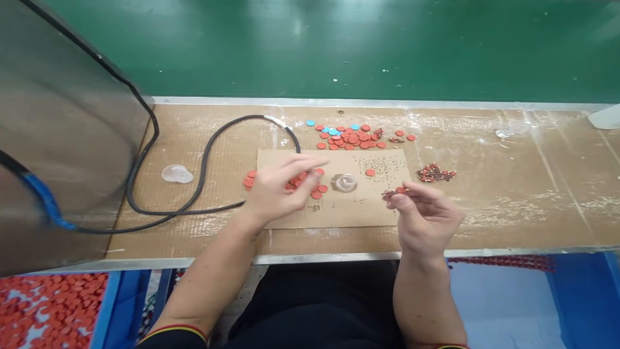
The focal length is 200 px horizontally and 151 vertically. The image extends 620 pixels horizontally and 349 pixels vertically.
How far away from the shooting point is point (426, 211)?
253 millimetres

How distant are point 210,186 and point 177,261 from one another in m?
0.165

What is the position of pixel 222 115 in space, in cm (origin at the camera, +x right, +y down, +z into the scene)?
(-17.9, -15.8, 42.1)

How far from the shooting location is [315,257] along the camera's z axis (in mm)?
326

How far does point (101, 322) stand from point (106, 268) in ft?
0.629

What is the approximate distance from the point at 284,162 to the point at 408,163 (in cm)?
28.0

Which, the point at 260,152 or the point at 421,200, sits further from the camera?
the point at 260,152

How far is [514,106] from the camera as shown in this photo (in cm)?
49.7

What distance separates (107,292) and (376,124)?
0.687m

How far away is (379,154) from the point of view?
1.333 feet

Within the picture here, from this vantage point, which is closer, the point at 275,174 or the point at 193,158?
the point at 275,174

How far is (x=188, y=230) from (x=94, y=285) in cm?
40.5

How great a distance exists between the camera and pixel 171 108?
41.9 centimetres

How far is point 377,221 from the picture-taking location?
0.351 meters

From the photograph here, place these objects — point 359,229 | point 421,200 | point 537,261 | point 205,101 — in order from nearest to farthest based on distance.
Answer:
point 421,200, point 359,229, point 205,101, point 537,261

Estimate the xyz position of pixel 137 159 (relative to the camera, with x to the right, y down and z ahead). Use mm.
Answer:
(-315, -36, 369)

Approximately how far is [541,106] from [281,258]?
74.1cm

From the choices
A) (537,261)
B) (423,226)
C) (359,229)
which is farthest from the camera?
(537,261)

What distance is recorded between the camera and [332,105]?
0.451 meters

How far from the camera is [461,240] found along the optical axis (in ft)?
1.161

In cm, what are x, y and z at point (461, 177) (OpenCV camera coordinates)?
(29.6, 0.8, 40.2)

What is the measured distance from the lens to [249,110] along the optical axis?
43.3 centimetres

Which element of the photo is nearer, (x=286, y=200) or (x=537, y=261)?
(x=286, y=200)
